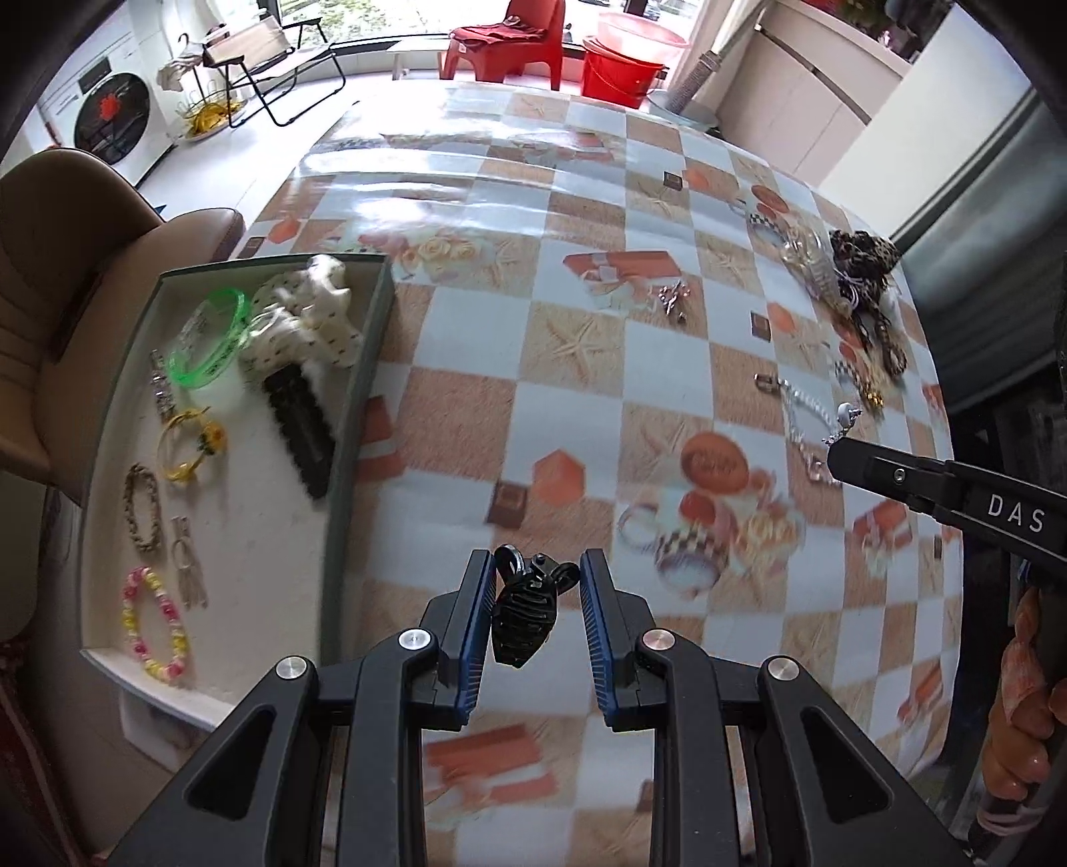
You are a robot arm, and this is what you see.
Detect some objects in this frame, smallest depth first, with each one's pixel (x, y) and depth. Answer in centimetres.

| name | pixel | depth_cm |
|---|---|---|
| yellow flower bracelet | [212, 439] | 19.0 |
| white scrunchie | [313, 299] | 19.2 |
| grey shallow tray | [272, 557] | 19.3 |
| green bracelet | [234, 303] | 21.9 |

